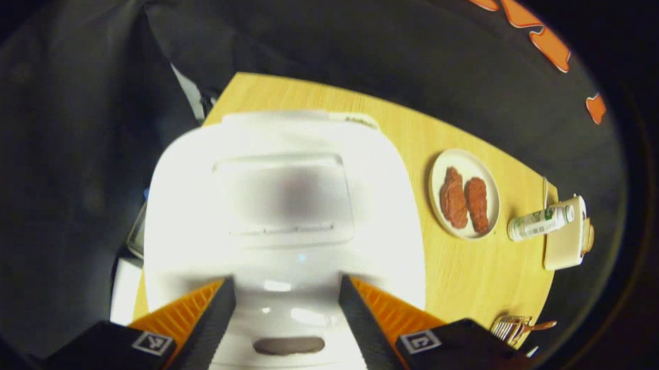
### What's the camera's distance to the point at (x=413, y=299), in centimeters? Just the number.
14.5

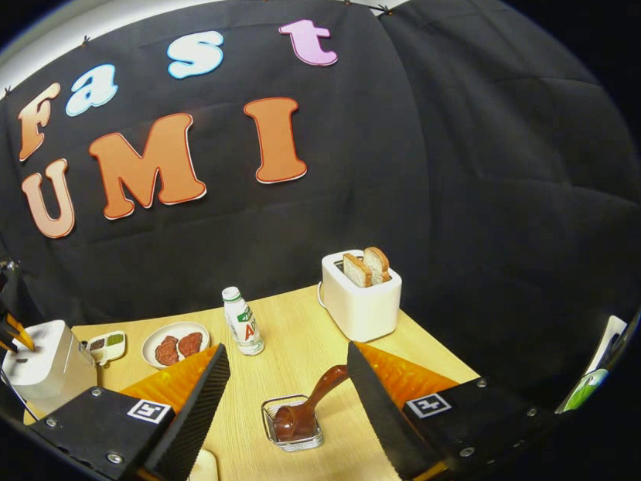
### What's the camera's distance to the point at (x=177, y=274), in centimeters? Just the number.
72.3

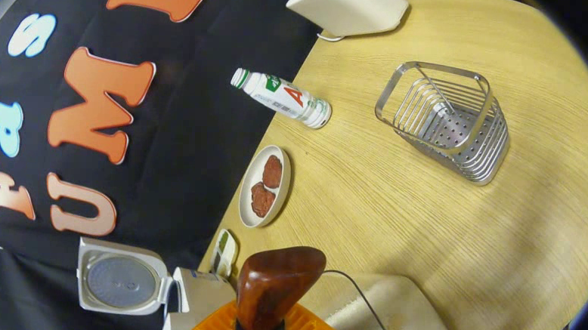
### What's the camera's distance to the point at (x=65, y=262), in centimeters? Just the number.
66.9

